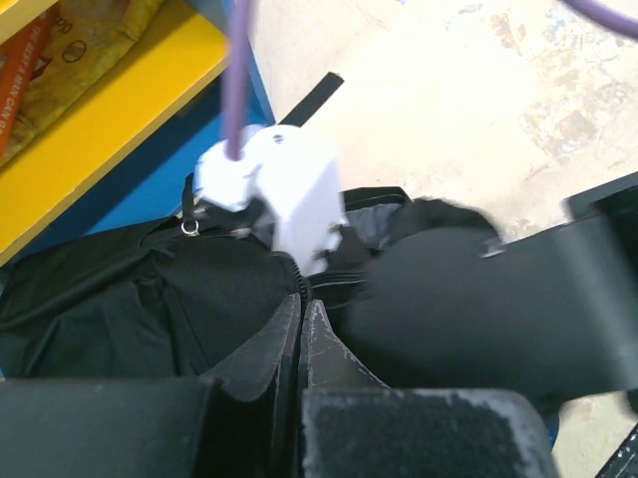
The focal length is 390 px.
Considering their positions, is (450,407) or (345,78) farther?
(345,78)

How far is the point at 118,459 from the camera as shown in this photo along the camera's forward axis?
0.03 metres

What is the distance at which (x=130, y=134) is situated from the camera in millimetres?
338

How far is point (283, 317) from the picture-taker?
0.384 ft

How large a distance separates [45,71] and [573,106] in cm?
57.1

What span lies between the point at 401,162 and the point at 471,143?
8.8 centimetres

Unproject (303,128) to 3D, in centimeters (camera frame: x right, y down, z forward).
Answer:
(-2.7, -14.2, 48.7)

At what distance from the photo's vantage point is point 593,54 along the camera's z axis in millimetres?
489

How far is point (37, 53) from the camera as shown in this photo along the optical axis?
1.138ft

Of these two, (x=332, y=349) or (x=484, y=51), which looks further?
(x=484, y=51)

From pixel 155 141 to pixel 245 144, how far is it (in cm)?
36.7

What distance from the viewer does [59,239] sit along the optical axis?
1.501 ft

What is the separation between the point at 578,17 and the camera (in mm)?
503

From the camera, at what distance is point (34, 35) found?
34.2cm

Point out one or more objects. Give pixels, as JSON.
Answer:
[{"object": "student bag", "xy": [120, 300]}]

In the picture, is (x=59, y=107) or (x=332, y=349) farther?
(x=59, y=107)

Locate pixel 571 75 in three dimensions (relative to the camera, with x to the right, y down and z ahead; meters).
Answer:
(0.310, -0.210, 0.483)

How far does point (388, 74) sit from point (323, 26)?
0.390ft
